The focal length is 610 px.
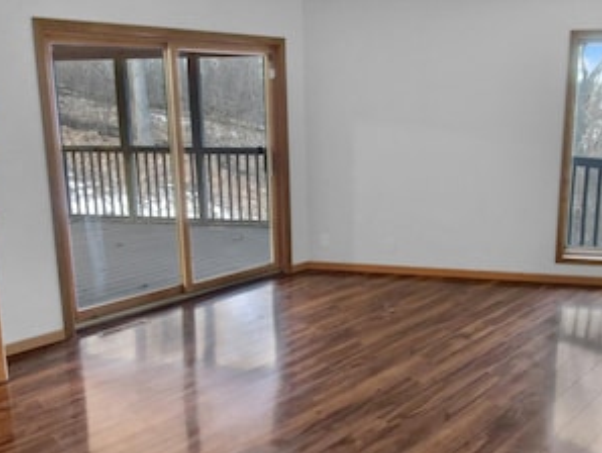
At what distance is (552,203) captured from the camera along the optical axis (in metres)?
5.06

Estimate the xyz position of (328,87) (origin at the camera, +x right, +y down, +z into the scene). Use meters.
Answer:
(0.27, -1.24, 5.52)

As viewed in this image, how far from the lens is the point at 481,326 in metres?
4.21

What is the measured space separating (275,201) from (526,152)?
2239 millimetres

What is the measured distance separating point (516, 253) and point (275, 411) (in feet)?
9.83

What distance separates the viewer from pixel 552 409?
9.89 feet

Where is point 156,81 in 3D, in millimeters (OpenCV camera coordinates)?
(-1302, -1327, 5846)

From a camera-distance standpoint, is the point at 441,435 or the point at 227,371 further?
the point at 227,371

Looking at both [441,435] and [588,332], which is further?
[588,332]

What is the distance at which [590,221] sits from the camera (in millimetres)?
5334

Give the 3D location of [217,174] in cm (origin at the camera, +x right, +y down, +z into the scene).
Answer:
(-90, -57, 698)

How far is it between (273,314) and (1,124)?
2171 millimetres

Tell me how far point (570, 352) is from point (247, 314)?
7.60ft

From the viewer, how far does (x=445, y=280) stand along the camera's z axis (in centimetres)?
542

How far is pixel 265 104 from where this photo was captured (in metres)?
5.51

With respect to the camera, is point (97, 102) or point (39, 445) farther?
point (97, 102)

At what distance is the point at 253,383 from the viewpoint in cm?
350

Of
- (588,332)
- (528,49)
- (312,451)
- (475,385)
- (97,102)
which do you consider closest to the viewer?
(312,451)

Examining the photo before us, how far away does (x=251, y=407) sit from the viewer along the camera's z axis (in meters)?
3.22

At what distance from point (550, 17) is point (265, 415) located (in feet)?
12.7

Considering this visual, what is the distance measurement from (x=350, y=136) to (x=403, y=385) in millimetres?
2753

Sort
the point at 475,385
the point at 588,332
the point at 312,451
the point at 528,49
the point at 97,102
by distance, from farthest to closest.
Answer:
1. the point at 97,102
2. the point at 528,49
3. the point at 588,332
4. the point at 475,385
5. the point at 312,451

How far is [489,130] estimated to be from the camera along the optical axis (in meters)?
5.13
